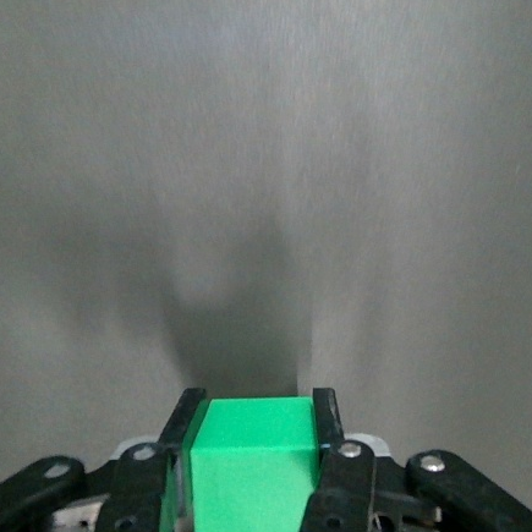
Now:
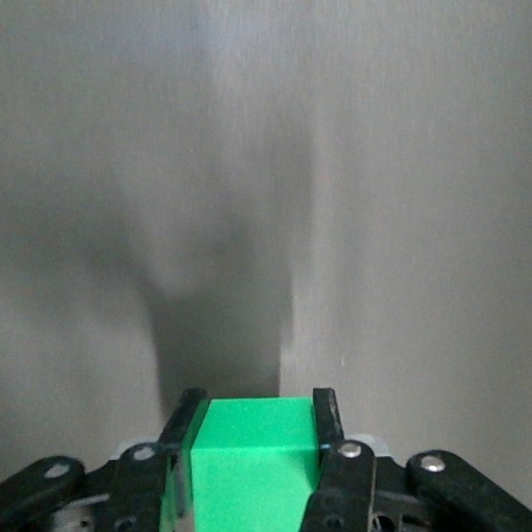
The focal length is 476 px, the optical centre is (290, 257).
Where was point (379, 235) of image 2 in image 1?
out of view
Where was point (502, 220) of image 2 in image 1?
out of view
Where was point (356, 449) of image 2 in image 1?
on the gripper
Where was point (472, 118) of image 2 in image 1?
hidden
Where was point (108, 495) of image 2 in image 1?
on the gripper
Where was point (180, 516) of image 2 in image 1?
on the gripper
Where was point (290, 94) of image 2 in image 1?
hidden
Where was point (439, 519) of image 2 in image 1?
on the gripper
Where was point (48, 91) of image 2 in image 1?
hidden
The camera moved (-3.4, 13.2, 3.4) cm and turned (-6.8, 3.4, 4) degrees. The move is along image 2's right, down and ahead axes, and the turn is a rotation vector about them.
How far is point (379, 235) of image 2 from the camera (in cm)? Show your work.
In image 1: out of view, so can't triangulate
Estimated depth ≈ 18.2 cm
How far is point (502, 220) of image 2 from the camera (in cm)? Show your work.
In image 1: out of view, so can't triangulate
Estimated depth ≈ 19.0 cm
